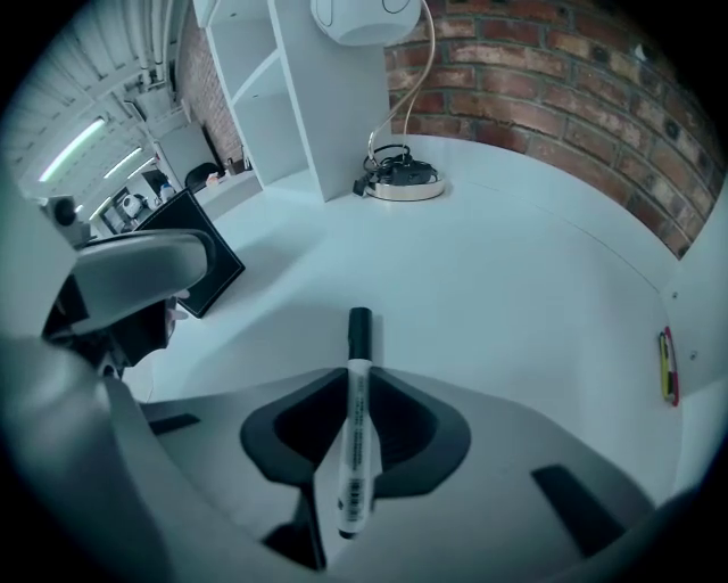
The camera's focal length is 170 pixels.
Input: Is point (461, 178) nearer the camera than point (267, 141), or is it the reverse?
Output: Point (461, 178) is closer.
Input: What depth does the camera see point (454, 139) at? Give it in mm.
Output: Estimated at 250 mm.
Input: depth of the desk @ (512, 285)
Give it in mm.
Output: It's 134 mm away.
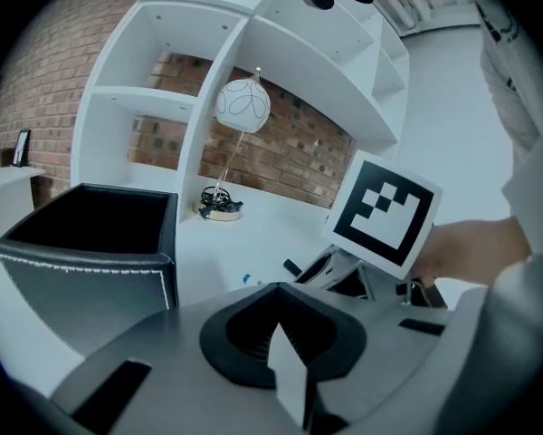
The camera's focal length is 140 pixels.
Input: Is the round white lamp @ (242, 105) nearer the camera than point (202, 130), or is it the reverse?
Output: The round white lamp @ (242, 105) is closer.
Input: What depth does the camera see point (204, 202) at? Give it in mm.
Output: Estimated at 353 mm.
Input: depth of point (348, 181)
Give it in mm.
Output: It's 74 mm away.
